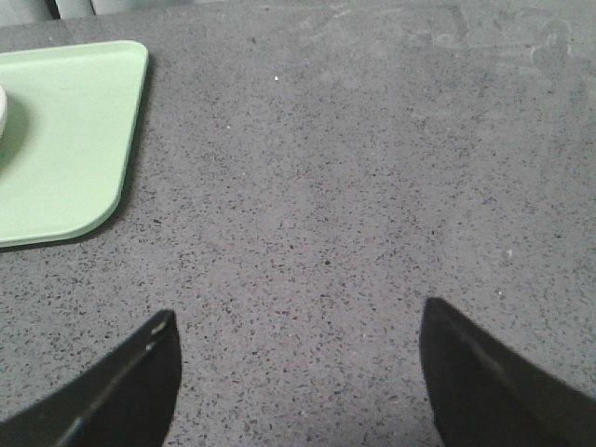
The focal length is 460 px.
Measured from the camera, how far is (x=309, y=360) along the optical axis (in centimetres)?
25.0

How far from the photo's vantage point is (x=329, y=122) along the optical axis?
38.9 centimetres

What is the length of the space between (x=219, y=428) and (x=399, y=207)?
18.1cm

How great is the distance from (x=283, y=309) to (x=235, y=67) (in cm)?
28.0

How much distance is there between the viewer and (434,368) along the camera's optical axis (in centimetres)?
10.6

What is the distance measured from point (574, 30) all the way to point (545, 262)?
310mm

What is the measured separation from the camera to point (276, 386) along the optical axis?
0.241 metres

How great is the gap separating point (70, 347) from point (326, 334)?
0.479 ft

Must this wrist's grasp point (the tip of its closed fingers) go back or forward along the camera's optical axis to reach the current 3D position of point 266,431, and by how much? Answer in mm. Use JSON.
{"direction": "forward", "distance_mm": 110}

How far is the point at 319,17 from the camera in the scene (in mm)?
520

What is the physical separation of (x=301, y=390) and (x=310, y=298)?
55 millimetres

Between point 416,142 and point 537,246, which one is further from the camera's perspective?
point 416,142

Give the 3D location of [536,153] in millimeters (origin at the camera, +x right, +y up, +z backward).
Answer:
(182, 45, -348)

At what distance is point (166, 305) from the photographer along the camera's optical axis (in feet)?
0.911

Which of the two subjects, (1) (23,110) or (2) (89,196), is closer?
(2) (89,196)

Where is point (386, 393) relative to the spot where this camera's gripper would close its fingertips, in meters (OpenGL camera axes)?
(0.044, -0.060, -0.119)

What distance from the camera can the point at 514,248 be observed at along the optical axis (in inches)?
11.45

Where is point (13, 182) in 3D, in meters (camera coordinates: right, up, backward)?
(-0.218, 0.024, -0.358)

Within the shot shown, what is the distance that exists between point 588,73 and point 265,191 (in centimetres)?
31.4

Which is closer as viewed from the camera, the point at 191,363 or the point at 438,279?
the point at 191,363

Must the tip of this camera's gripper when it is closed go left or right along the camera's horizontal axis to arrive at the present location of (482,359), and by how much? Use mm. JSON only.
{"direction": "right", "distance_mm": 31}

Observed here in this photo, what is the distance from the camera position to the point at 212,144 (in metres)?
0.378

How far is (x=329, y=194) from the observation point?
13.09 inches

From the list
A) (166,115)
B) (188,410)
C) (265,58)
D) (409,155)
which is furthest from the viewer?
(265,58)

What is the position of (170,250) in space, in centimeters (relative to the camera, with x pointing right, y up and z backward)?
(-8.3, -2.5, -30.6)

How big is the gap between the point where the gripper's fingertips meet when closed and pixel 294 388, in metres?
0.137

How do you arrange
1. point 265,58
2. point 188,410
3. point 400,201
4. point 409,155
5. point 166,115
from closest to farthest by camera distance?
point 188,410 < point 400,201 < point 409,155 < point 166,115 < point 265,58
